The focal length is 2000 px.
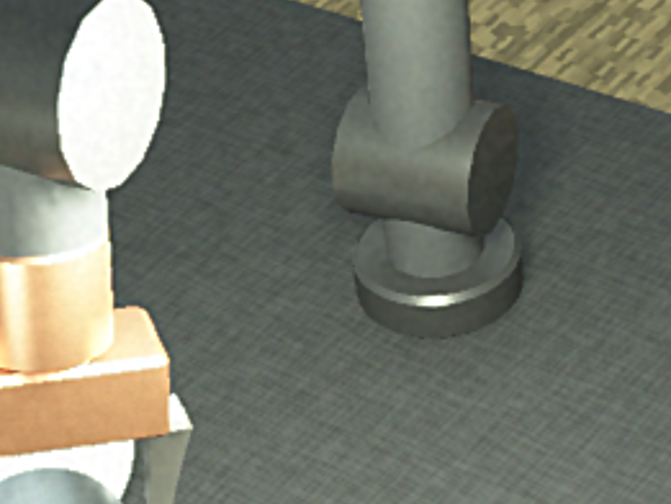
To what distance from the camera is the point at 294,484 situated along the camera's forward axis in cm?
121.0

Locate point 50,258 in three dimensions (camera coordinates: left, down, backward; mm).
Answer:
(121, 3, -846)

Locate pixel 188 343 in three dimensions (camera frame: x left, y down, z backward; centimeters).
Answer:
(9.7, 6.0, -132.3)

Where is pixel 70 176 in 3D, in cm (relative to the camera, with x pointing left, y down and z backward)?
(10.7, -3.1, -80.9)

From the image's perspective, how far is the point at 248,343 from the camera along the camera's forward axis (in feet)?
4.318

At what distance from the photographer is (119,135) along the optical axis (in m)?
0.835

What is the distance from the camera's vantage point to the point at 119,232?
1426 mm

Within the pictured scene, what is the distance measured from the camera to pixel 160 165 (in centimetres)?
148.4

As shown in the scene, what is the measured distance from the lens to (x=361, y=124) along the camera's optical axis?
1.249 m

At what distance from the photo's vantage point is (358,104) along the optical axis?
125.8 cm

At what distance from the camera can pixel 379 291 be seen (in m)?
1.291

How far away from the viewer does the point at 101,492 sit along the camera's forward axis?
3.229ft
